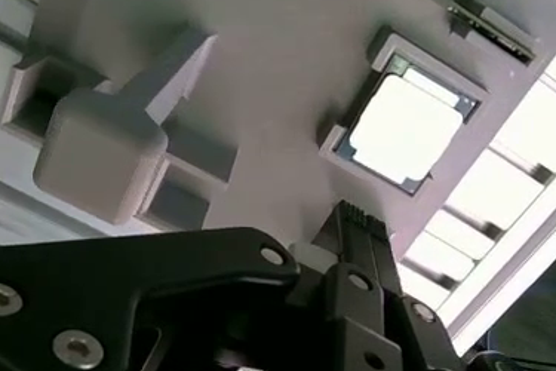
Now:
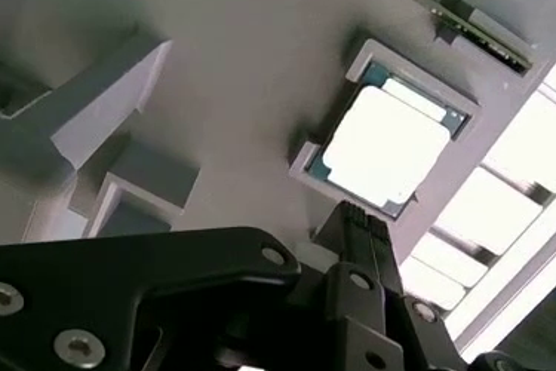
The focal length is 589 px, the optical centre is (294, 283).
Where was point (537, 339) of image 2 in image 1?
[536, 331]
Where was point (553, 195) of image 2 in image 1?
[554, 175]
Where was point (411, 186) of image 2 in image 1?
[427, 165]
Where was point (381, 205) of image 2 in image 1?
[400, 182]
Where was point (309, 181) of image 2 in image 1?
[336, 161]
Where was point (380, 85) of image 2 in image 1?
[401, 74]
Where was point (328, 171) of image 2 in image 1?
[353, 151]
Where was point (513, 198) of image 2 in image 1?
[518, 177]
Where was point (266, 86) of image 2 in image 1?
[299, 76]
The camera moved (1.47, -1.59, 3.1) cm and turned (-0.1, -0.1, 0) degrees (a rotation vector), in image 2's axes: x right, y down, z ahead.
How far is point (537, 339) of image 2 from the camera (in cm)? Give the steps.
Same point in image 1: (536, 331)
Lens distortion: small
Without the rotation = (536, 331) rotated by (0.1, 0.1, 0) degrees = (537, 330)
Shift in y = 330 − 339 = -9 px, too small to triangulate
Depth ≈ 137.8 cm
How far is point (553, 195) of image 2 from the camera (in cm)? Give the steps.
Same point in image 1: (554, 175)
Lens distortion: small
Without the rotation = (554, 175) rotated by (0.1, 0.1, 0) degrees = (555, 174)
Shift in y = 174 − 195 = -21 px
Pixels from centre = 174 − 283 = -109 px
Depth = (focal length × move down − pixels from centre × move ahead) ÷ shift = (589 × (-1.59) − (-109) × 3.1) ÷ (-21) = (-936.51 − (-337.9)) ÷ (-21) = -598.61 ÷ (-21) = 28.5 cm
